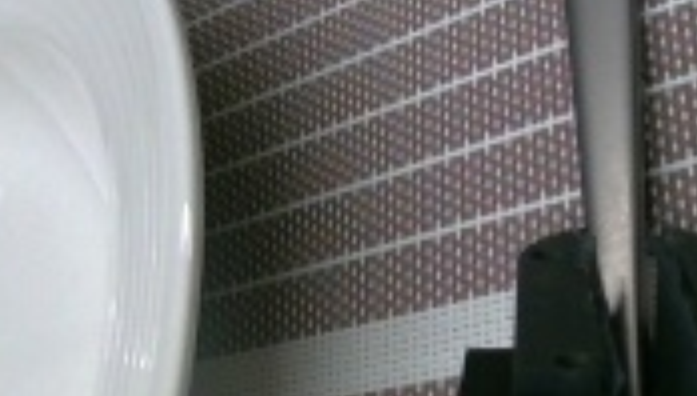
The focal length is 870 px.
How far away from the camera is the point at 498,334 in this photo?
0.124 metres

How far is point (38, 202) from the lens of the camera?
0.664 feet

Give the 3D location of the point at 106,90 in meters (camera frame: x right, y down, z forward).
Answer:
(-0.038, -0.017, 0.155)

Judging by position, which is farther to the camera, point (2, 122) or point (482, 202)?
point (2, 122)

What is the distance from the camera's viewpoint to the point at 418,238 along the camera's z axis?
140mm

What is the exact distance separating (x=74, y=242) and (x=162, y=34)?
67mm

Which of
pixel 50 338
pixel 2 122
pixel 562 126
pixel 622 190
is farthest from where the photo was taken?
pixel 2 122

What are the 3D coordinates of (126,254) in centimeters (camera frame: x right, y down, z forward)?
(-3.1, 0.8, 13.7)

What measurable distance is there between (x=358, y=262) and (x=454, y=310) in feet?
0.073

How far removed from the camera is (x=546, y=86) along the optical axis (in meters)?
0.132

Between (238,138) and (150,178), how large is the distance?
48 mm

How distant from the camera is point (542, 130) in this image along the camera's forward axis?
130 millimetres

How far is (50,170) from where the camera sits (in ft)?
0.659

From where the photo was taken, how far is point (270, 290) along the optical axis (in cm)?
16.0

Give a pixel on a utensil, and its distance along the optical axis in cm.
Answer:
[602, 26], 12.3 cm

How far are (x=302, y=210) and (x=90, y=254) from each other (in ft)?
0.159

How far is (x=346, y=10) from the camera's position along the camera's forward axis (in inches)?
6.68

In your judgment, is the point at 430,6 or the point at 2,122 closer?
the point at 430,6
